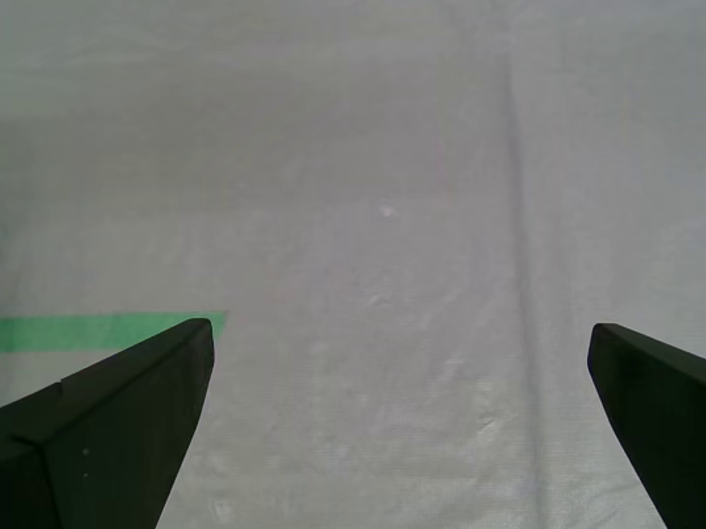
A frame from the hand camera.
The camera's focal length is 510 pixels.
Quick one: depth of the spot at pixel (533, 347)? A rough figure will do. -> 27 cm.
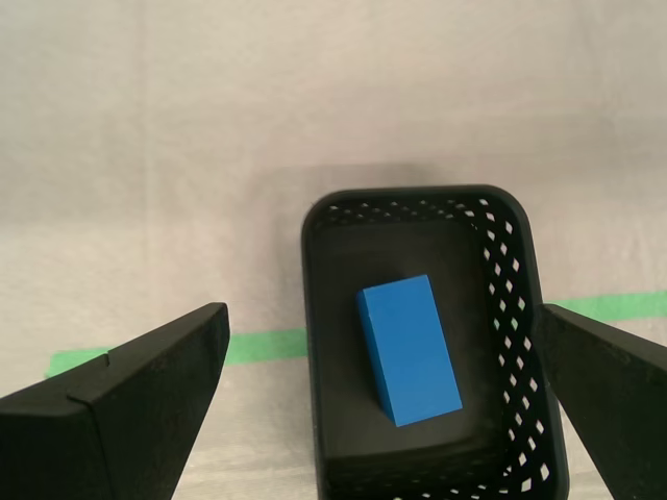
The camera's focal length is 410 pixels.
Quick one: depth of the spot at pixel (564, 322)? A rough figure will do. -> 9 cm.
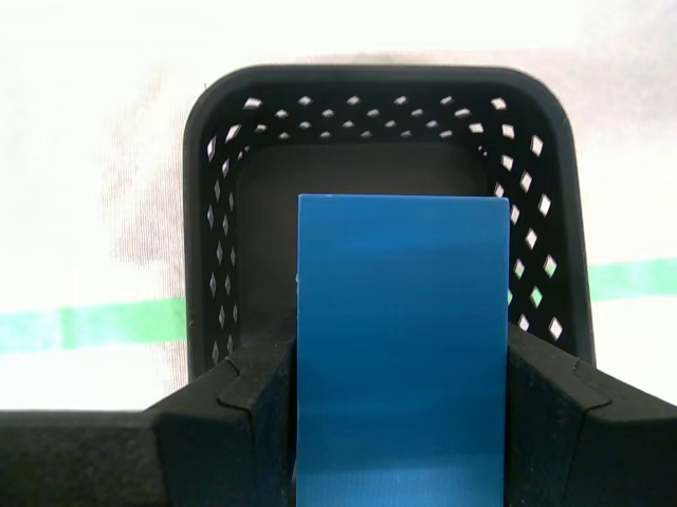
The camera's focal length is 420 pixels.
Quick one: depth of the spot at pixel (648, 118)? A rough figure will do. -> 22 cm.
